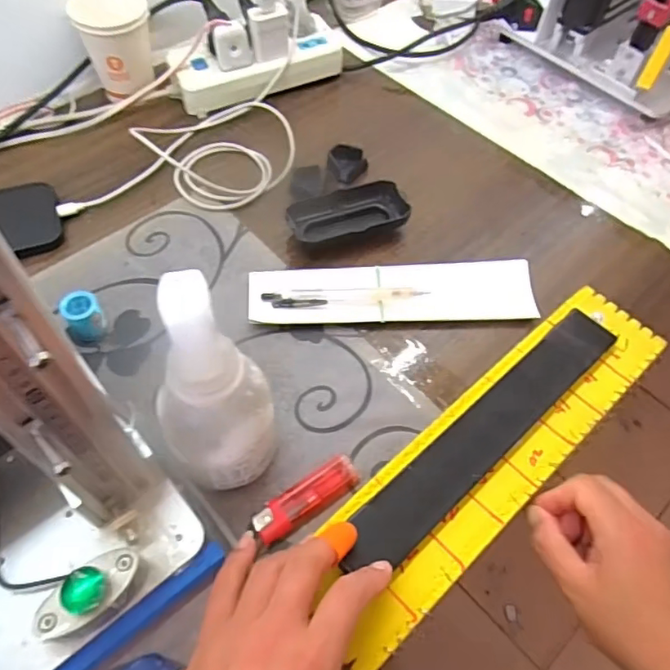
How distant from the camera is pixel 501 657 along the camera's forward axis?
0.893 m

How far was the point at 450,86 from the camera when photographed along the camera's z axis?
649 millimetres

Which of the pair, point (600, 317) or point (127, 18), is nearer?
point (600, 317)

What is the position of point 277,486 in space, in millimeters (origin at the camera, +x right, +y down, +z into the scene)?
(-40, 105, 379)

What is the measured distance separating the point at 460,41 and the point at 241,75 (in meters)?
0.294

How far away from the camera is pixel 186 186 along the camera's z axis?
53.7cm

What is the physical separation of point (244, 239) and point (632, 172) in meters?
0.410

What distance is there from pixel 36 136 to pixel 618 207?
598mm

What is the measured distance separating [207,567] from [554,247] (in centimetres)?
40.6

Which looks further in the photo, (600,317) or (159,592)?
(600,317)

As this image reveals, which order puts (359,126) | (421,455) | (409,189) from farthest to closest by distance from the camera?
(359,126), (409,189), (421,455)

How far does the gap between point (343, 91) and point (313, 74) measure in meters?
0.040

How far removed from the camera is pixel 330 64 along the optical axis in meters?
0.628

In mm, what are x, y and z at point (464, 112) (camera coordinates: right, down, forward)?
(147, -252, 619)

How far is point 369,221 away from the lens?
515 mm

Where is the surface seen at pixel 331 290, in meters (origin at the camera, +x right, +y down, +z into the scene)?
(-0.003, -0.038, 0.466)

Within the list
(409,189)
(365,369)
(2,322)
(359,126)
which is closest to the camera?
(2,322)

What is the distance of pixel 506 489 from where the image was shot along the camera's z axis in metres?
0.374

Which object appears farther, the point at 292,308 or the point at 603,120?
the point at 603,120

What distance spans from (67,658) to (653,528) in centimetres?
34.8

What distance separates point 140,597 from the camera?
0.320m

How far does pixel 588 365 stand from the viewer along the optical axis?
42.2 cm

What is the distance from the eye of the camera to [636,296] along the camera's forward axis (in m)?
0.489
